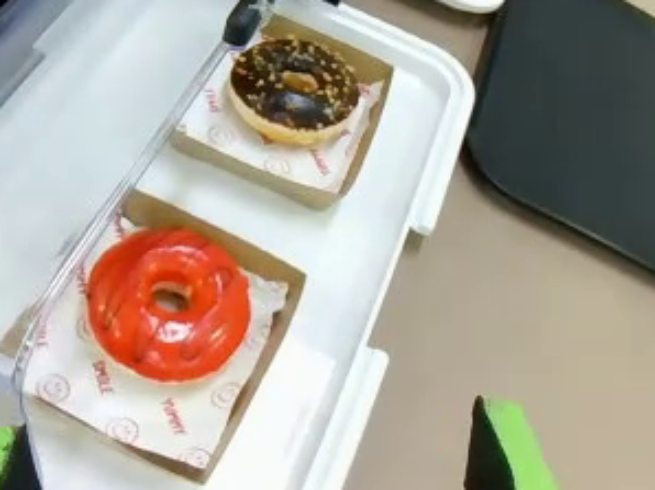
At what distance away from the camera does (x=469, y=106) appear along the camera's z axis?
0.60m

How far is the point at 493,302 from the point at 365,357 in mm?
125

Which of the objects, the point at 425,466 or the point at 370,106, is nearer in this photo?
the point at 425,466

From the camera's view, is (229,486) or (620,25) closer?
(229,486)

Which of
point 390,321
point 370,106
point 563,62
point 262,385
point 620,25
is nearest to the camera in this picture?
point 262,385

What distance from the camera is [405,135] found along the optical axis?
1.943 feet

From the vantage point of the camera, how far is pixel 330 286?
0.50 m

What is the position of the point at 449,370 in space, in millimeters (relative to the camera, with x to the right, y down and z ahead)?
(79, 79, 501)

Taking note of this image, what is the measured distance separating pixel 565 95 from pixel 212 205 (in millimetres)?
353

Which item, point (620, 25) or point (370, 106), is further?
point (620, 25)

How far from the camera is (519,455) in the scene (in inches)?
4.85

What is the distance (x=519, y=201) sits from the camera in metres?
0.59

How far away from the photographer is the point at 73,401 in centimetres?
41.4

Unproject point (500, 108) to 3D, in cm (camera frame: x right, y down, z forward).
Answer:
(14.5, -11.0, 64.8)

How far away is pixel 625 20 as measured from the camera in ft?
2.58

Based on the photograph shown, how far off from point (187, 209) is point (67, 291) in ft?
0.33

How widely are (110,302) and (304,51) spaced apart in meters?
0.25

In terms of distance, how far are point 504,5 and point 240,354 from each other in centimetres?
45.4

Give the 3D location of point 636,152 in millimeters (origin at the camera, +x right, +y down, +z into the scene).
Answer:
(278, -78, 676)

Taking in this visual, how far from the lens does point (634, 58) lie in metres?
0.75

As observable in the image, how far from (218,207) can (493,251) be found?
7.81 inches

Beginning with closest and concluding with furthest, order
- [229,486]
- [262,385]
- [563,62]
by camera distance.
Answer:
1. [229,486]
2. [262,385]
3. [563,62]

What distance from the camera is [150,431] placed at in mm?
415
